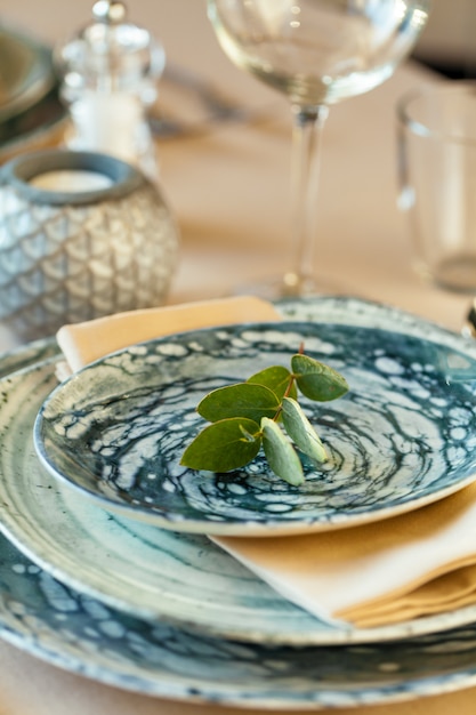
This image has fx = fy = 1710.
How much distance separates the camera from the white candle at pixel 71,181? Give it in cm.
=> 82.4
How much distance separates the camera from the spot at 121,480? Give it in cm.
=> 63.0
How much distance separates the camera from the wine glass base at pixel 288,287? Give it in cm.
=> 88.8
How much distance separates the camera from the wine glass stem at pixel 305,194? Give it in cm.
=> 89.0
How much distance separates the camera from the green eucalyptus leaf at pixel 239,402? Give it in cm.
=> 64.9
How much distance separates the camera from the eucalyptus sprig at pixel 265,419? Give it in cm.
=> 63.9
Estimate depth: the spot at 348,497. Give it in cm.
=> 63.0
I want to know how far the spot at 420,594 is from the camera. Give it in cm.
=> 59.6
